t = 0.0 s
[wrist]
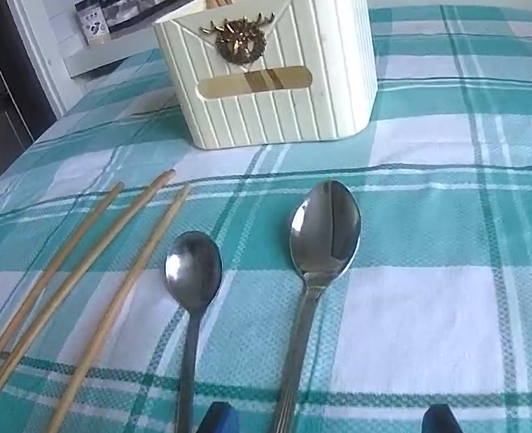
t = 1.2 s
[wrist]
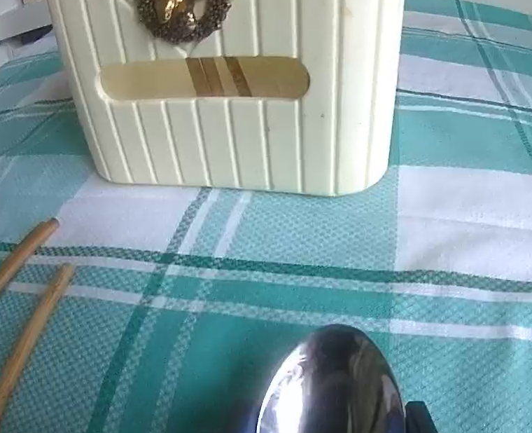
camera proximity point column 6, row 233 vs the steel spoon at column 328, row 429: steel spoon at column 328, row 429
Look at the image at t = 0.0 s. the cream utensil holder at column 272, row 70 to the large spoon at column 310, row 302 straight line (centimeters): 18.7
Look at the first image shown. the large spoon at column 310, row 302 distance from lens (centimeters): 21.4
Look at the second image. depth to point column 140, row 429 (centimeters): 12.0
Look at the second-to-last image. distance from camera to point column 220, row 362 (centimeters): 20.2
